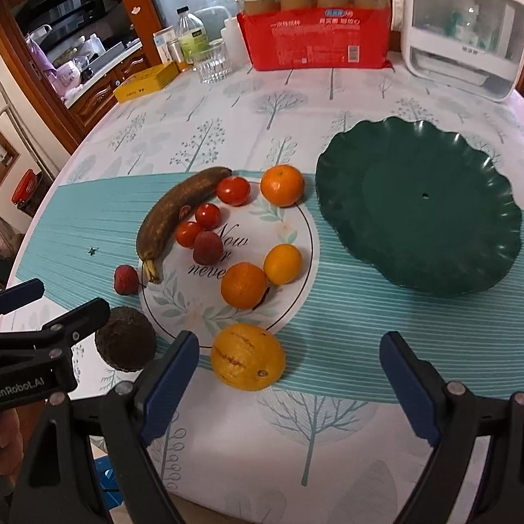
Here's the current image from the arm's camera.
Question: Order the small red fruit at (x=126, y=280) and the yellow-orange fruit at (x=248, y=357) by distance to the camera: which is closest?
Answer: yellow-orange fruit

